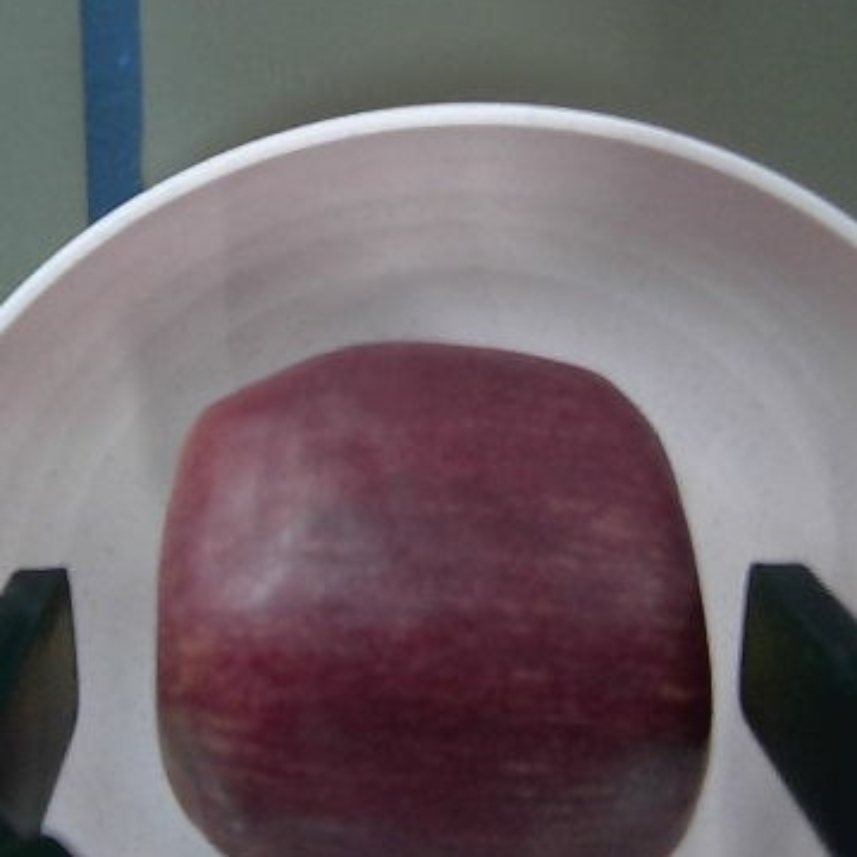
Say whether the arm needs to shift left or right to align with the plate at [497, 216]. Right.
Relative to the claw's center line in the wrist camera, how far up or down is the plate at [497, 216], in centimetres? 5.1 cm up.
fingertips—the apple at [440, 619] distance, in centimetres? 3.9 cm.
